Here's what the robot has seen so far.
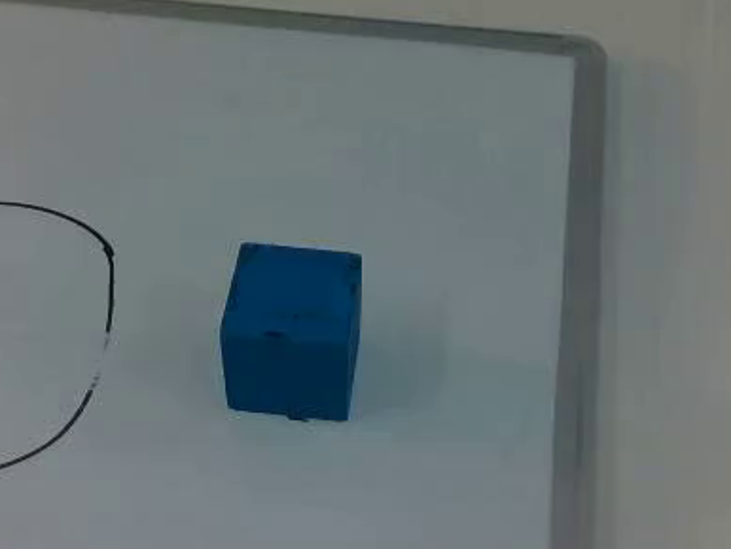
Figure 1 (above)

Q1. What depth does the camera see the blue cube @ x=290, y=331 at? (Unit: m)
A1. 0.430 m

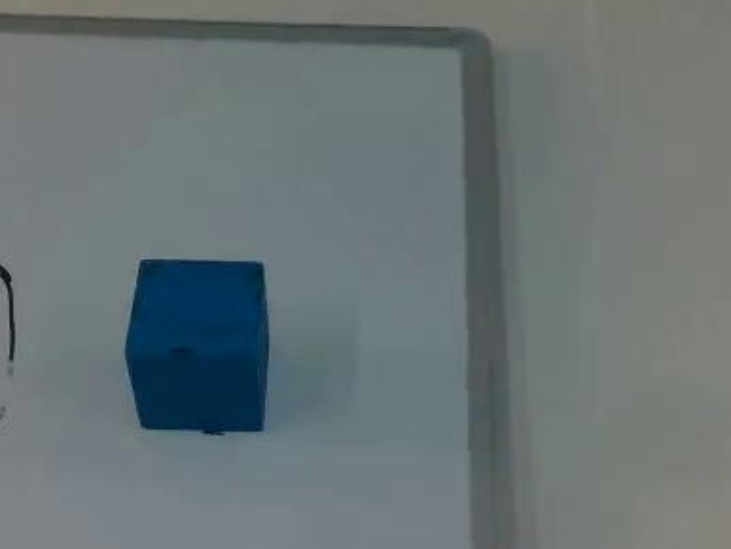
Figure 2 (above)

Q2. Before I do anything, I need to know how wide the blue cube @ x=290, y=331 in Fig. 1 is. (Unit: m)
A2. 0.052 m

